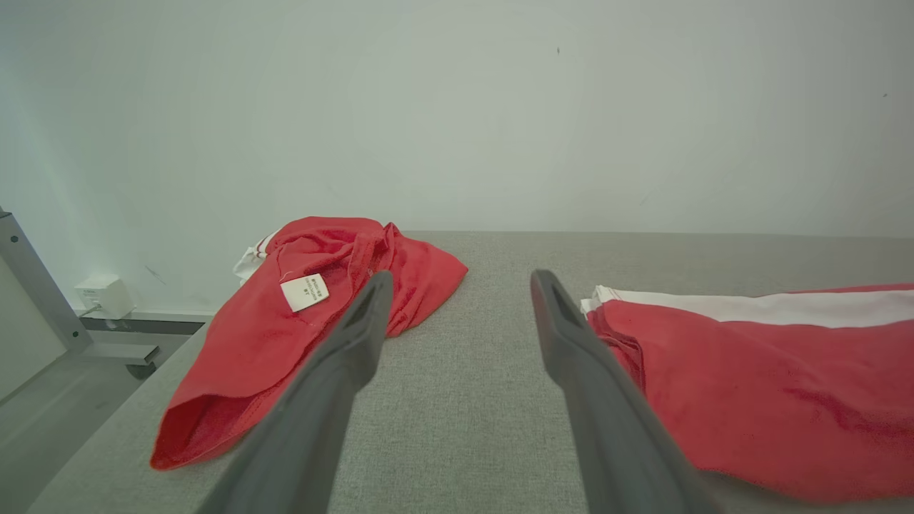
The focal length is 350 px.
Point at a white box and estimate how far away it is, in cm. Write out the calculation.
Pixel: (103, 296)
Edges: (86, 309), (126, 285)
Apparent span = sqrt((126 - 86)^2 + (309 - 285)^2) = 47 px
True span: about 10.4 cm
Depth = focal length * true span / apparent span = 350 * 10.4 / 47 = 77.4 cm
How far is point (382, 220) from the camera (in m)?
0.69
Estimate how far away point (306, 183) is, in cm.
66.3
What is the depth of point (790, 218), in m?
0.63
